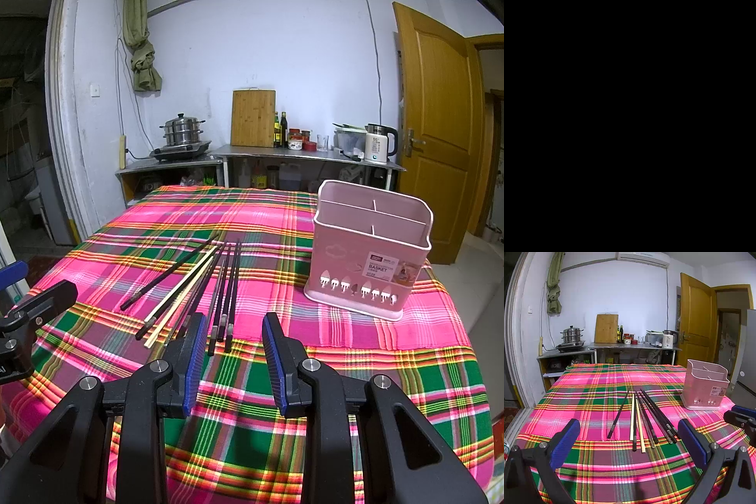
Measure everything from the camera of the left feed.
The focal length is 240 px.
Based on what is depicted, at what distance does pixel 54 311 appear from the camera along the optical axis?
10.3cm

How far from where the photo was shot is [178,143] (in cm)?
139.5

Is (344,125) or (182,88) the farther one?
(182,88)

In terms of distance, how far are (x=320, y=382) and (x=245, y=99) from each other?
1789 millimetres

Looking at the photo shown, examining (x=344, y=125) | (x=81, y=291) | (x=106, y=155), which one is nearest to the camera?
(x=81, y=291)

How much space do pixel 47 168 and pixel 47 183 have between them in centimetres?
14.2

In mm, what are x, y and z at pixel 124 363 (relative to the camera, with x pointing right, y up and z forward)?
(-141, -124, 219)

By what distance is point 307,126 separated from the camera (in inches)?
60.25

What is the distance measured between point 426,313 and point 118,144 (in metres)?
1.718

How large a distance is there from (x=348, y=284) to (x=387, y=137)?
1282 mm

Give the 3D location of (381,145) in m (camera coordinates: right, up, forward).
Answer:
(0.758, 0.611, 1.131)

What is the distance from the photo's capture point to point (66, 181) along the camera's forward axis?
1.066 m

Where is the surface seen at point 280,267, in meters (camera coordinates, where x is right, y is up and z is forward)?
(0.045, -0.023, 0.374)

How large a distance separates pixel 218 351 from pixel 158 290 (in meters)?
0.144

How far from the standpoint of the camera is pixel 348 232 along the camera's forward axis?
247 mm

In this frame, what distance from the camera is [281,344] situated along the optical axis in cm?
9.0

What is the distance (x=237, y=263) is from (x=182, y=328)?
0.486ft

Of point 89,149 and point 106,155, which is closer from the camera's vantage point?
point 89,149

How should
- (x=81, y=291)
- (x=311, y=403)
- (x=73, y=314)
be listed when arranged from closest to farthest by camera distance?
(x=311, y=403)
(x=73, y=314)
(x=81, y=291)

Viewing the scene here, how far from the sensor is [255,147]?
154.0 cm

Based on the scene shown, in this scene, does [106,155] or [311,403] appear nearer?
[311,403]

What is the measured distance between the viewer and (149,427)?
0.046m

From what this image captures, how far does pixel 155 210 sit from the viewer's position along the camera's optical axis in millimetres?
592
